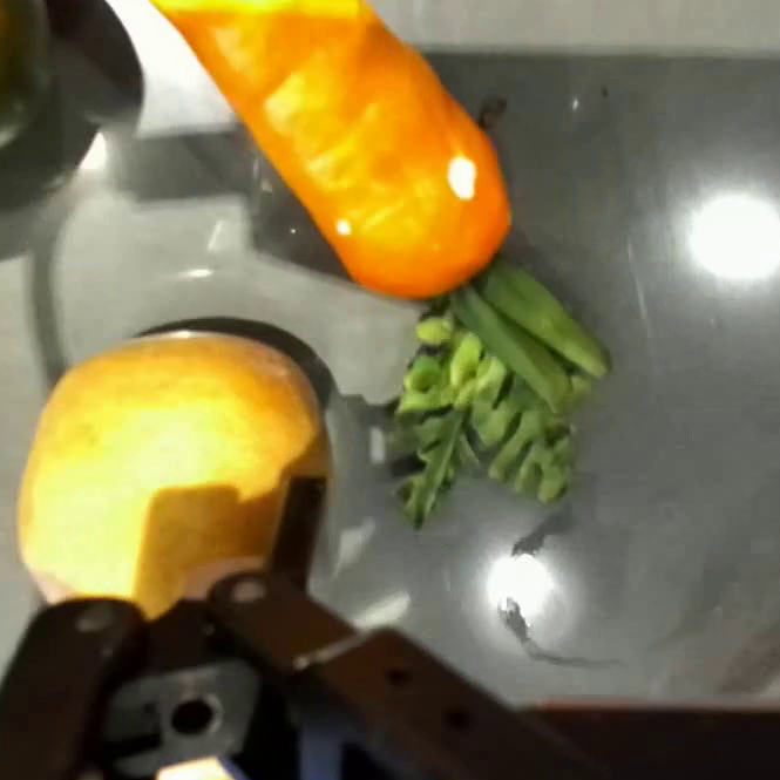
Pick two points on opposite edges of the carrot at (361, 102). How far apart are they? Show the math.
Real size ~ 3.5 cm
Endpoints: (274, 166), (423, 59)
Size in the image = sqrt((423 - 274)**2 + (166 - 59)**2) = 183 px
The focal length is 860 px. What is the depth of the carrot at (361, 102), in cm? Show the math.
Depth = focal length * real size / size in the image = 860 * 3.5 / 183 = 16.4 cm
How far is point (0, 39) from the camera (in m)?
0.131
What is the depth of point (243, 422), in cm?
16.5
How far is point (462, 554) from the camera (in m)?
0.245
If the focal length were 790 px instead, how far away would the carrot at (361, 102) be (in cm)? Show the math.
Depth = focal length * real size / size in the image = 790 * 3.5 / 183 = 15.1 cm
